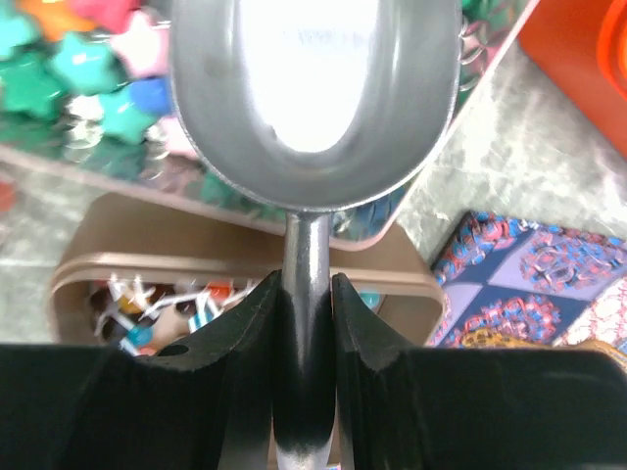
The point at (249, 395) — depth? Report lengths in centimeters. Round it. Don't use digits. Eight centimetres
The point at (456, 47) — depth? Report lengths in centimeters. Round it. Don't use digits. Eleven centimetres
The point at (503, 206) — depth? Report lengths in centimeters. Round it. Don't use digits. Twenty-four centimetres
